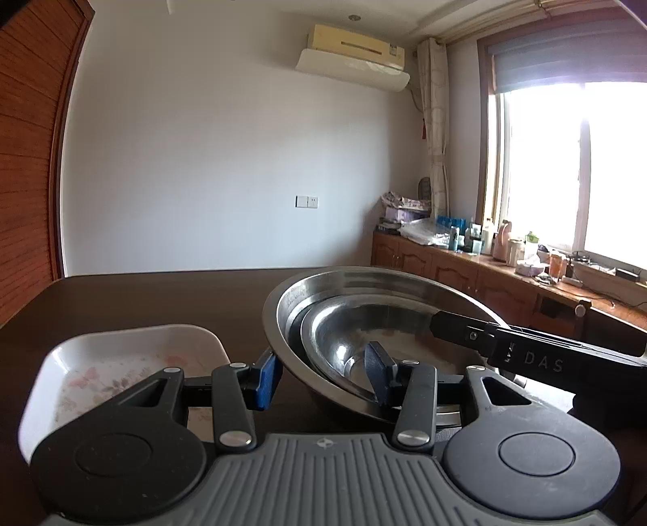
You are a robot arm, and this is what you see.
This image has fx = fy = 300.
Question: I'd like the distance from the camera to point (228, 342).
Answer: 10.9 inches

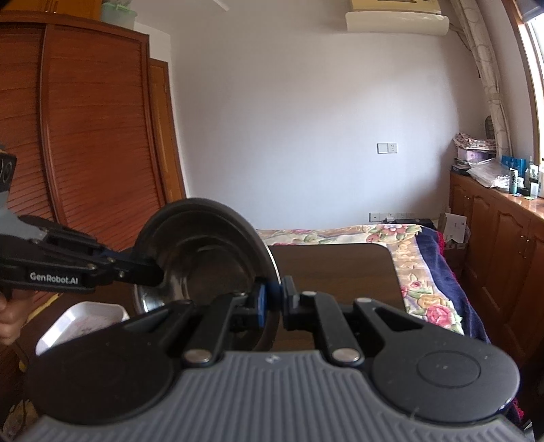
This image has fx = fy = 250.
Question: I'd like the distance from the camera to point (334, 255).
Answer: 17.8 inches

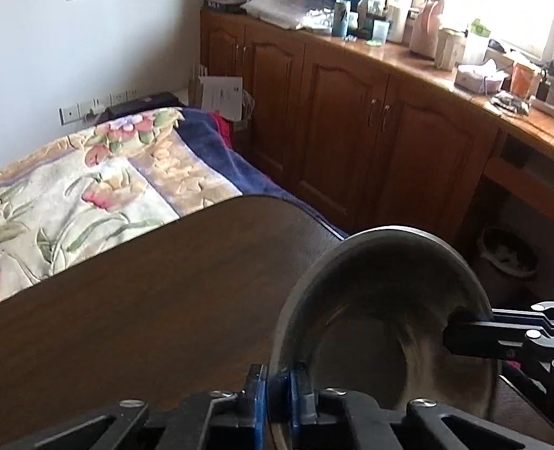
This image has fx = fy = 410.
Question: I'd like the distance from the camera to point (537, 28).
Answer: 46.1 inches

